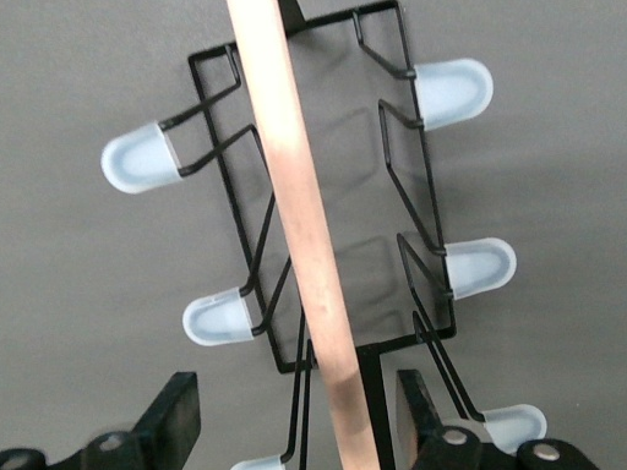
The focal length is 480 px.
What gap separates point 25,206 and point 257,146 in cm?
16.9

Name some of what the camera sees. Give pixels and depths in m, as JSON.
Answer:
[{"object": "rod", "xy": [299, 229], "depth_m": 0.146}]

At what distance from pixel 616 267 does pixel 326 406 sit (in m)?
0.235

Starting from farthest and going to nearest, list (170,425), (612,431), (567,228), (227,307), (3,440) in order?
1. (3,440)
2. (612,431)
3. (567,228)
4. (227,307)
5. (170,425)

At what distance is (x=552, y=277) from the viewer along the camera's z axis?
0.330 m

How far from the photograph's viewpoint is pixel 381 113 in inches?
11.91

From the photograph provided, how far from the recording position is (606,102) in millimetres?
295

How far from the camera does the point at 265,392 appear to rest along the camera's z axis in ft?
1.203

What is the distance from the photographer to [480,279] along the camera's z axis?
0.172 m

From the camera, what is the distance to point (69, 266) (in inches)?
13.52

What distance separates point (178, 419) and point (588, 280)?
11.95 inches

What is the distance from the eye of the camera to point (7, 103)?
31.2 cm

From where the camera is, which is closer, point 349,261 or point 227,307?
point 227,307

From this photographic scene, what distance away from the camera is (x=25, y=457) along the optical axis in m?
0.107

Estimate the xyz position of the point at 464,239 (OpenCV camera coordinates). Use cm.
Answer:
(10.4, 0.3, 32.5)

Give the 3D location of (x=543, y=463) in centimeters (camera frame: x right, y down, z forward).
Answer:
(4.9, 4.9, 9.9)

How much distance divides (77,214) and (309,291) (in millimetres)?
244

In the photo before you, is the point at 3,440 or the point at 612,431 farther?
the point at 3,440
